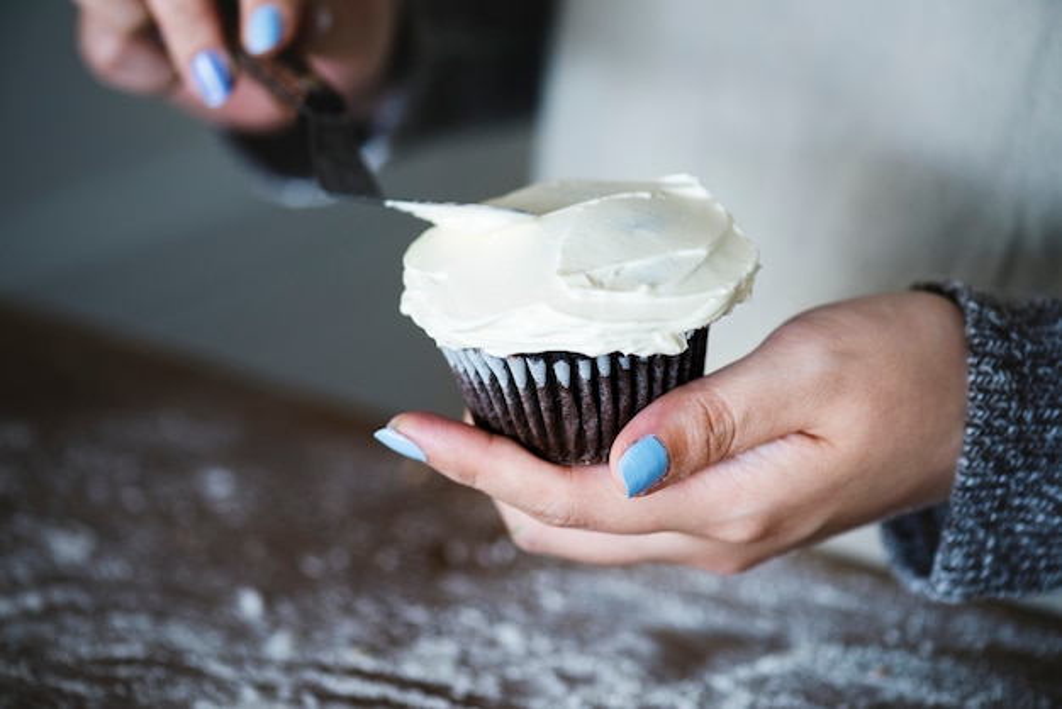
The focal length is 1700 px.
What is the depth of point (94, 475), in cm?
51.7
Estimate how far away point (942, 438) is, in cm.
38.1
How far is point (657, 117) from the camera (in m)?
0.519
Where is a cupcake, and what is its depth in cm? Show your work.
Pixel: (575, 301)
Edge pixels: (430, 334), (755, 260)
Span in pixels = sqrt((755 - 430)^2 + (334 - 260)^2) = 333 px
Real span: about 7.0 cm
Distance = focal length * real span / span in pixels = 1700 * 7.0 / 333 = 35.7 cm
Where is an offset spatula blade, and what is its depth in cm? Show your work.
Pixel: (340, 156)
Edge pixels: (311, 109), (367, 199)
Span in pixels = sqrt((367 - 311)^2 + (199 - 109)^2) = 106 px
Real span: about 2.6 cm
Distance = focal length * real span / span in pixels = 1700 * 2.6 / 106 = 41.7 cm
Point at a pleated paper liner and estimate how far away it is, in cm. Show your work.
Pixel: (569, 396)
Edge pixels: (467, 402), (701, 372)
Span in pixels = sqrt((701 - 467)^2 + (402 - 372)^2) = 236 px
Real span: about 5.1 cm
Distance = focal length * real span / span in pixels = 1700 * 5.1 / 236 = 36.7 cm
